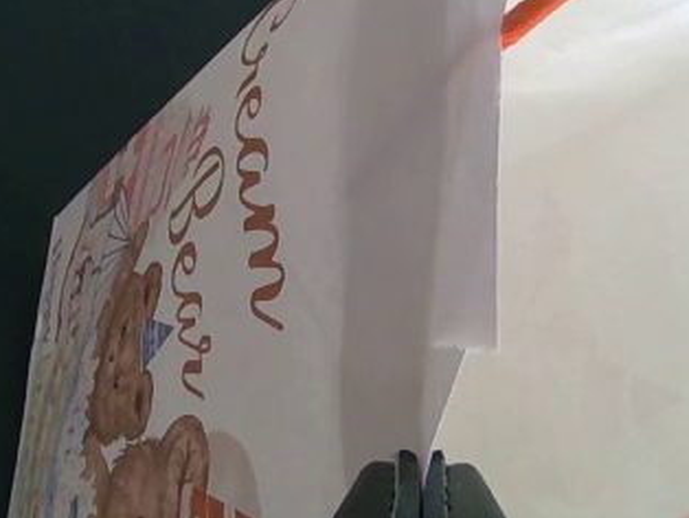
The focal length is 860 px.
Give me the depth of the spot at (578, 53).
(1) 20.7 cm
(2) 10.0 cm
(1)
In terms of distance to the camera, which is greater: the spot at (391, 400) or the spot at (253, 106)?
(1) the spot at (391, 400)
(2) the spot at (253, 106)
(2)
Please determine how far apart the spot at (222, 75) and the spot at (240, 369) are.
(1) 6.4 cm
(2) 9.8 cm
(1)
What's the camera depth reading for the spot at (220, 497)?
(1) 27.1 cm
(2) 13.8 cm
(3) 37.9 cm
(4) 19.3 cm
(2)
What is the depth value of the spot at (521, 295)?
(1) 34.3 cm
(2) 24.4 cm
(2)
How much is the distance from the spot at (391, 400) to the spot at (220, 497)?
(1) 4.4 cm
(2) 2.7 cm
(1)
